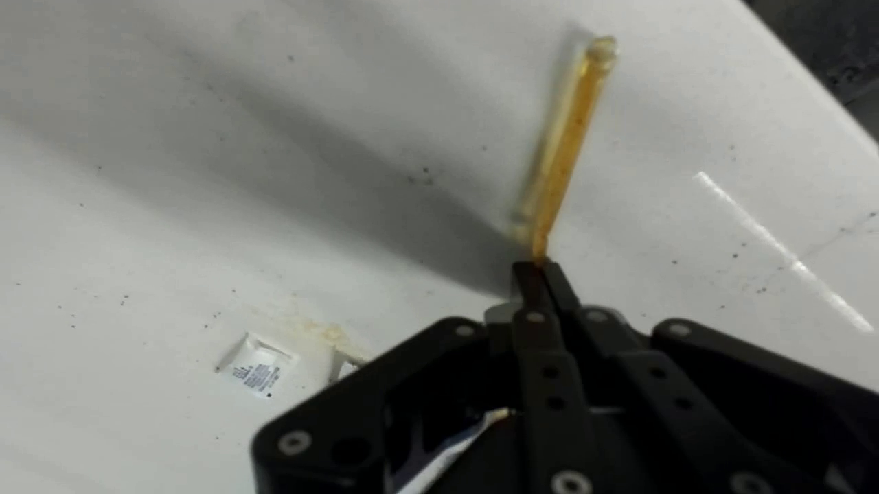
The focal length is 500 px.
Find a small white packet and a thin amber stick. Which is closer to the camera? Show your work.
Small white packet: at (259, 368), depth ≈ 21.8 cm
Thin amber stick: at (573, 130), depth ≈ 14.0 cm
Comparison: 14.0 < 21.8
Closer: thin amber stick
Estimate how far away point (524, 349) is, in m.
0.11
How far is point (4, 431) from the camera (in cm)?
29.0
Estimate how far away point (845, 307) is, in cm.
16.1
